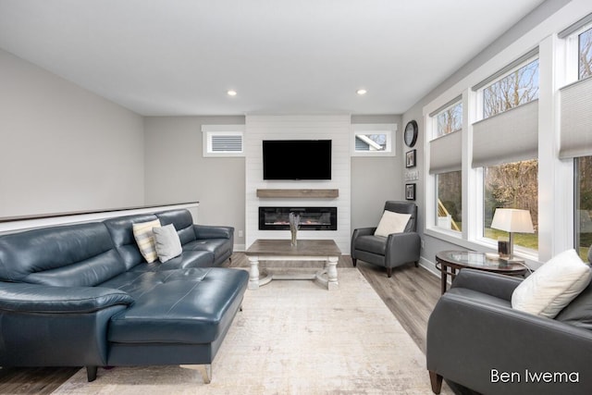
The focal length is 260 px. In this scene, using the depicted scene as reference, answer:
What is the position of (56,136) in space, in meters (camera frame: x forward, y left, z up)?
(3.29, 3.02, 0.77)

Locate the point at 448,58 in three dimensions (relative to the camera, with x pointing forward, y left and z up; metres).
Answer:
(2.90, -1.69, 1.54)

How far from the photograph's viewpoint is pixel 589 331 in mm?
1097

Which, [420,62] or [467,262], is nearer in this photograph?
[467,262]

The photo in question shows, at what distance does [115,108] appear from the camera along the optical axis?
4.36 meters

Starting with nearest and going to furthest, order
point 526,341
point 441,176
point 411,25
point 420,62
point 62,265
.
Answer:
1. point 526,341
2. point 62,265
3. point 411,25
4. point 420,62
5. point 441,176

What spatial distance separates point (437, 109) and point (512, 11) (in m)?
1.58

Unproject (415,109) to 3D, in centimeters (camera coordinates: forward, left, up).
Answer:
(441, -203, 149)

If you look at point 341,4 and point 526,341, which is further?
point 341,4

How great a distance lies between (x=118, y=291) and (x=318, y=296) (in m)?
1.92

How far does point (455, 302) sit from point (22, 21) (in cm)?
387

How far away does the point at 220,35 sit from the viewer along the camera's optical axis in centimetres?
245

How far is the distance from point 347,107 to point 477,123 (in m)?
2.15

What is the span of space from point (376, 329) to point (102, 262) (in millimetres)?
2401

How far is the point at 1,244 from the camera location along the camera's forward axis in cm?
164

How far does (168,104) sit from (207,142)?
39.1 inches

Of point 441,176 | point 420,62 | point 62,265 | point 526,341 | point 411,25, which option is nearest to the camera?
point 526,341

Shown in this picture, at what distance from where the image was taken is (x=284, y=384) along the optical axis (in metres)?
1.57

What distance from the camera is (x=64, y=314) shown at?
1413 mm

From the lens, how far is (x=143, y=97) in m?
4.07

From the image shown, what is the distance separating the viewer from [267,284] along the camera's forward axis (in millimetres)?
3205

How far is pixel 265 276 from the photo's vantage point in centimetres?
336
